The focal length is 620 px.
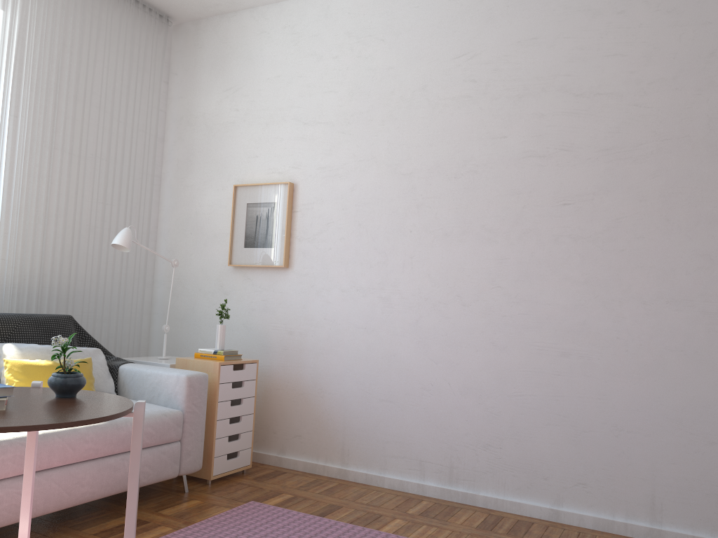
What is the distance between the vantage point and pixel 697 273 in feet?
9.19

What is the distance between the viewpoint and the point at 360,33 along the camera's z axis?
12.1 feet

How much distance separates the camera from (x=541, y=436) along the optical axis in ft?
10.0

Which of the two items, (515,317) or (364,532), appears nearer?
(364,532)

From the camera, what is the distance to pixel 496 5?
3.32 meters

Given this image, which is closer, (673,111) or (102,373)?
(673,111)

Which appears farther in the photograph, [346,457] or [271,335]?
[271,335]

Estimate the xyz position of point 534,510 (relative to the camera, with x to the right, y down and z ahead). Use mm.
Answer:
(855, 1123, 3027)

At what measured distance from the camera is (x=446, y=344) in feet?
10.9

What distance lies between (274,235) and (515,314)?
1.54m

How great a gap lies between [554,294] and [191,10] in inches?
119

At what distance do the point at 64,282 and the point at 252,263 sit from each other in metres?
1.09

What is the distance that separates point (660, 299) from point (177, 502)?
245cm

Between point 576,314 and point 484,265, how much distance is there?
1.70ft

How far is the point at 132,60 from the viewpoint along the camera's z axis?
4005 mm

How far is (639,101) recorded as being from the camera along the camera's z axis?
296 cm

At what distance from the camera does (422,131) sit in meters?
3.47

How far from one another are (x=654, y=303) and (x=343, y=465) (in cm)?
186

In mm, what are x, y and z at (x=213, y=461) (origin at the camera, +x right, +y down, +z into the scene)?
(-761, 953, 3250)

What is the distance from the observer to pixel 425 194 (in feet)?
11.3

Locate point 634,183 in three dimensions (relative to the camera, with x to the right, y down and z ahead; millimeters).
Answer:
(1308, -455, 2947)

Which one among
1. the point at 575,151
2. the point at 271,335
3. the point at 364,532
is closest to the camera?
the point at 364,532

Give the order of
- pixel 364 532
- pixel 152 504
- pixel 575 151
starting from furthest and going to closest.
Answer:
pixel 575 151 → pixel 152 504 → pixel 364 532
